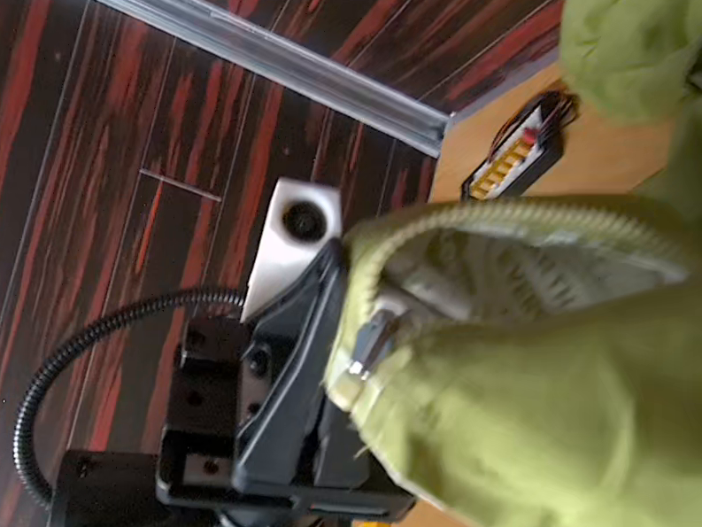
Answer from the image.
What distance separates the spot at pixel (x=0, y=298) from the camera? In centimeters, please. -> 69.5
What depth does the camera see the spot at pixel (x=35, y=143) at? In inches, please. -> 28.9
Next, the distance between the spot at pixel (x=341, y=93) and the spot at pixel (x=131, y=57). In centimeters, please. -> 28.7
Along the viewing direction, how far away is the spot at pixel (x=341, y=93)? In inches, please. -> 34.9
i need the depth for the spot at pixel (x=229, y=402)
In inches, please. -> 8.8
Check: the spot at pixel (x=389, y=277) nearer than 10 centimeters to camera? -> no
